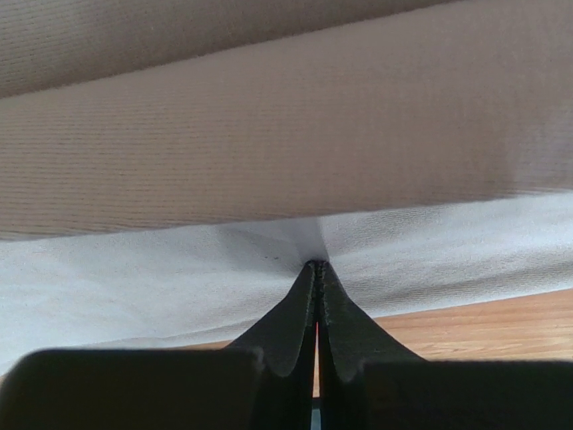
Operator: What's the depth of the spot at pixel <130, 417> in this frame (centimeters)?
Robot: It's 3.1 cm away.
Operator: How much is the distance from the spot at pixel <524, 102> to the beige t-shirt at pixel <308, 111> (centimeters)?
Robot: Around 5.4 cm, point to point.
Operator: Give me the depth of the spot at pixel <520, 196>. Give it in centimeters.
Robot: Somewhere near 11.0 cm.
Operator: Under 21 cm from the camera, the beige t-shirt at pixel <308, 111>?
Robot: yes
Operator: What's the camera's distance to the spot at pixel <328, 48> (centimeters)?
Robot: Roughly 11.2 cm.
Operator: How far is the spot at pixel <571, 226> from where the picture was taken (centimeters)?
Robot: Around 12.9 cm.
